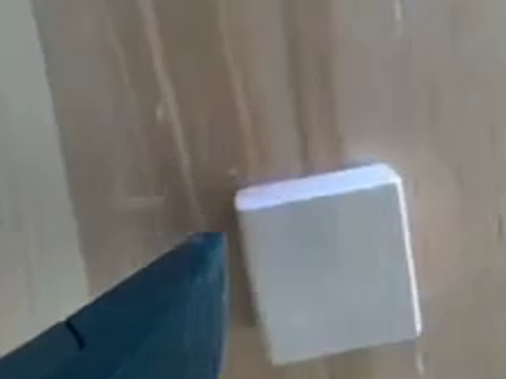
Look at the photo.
### How wide do my fingers need to spread to hold the plain wood cube at [319, 221]?
Around 32 millimetres across.

